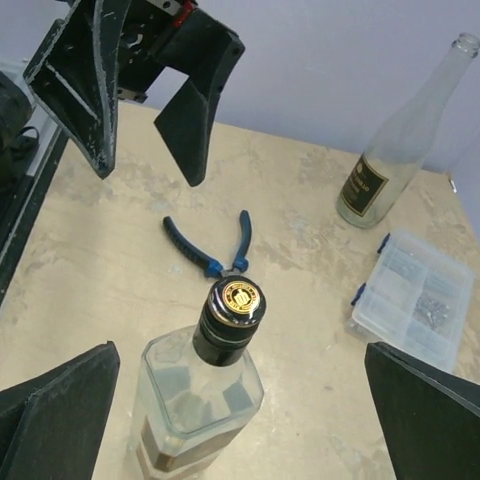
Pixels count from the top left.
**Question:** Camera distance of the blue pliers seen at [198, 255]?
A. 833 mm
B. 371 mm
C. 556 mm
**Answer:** C. 556 mm

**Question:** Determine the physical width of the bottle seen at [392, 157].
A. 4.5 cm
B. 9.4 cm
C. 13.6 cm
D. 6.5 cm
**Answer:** D. 6.5 cm

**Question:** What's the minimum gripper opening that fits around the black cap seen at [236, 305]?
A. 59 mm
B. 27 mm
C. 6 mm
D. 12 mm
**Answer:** B. 27 mm

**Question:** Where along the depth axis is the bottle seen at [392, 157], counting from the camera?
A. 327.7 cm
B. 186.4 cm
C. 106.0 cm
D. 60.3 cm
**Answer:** D. 60.3 cm

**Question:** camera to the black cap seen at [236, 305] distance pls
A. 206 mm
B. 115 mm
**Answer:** A. 206 mm

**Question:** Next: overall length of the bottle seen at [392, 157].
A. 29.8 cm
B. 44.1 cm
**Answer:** A. 29.8 cm

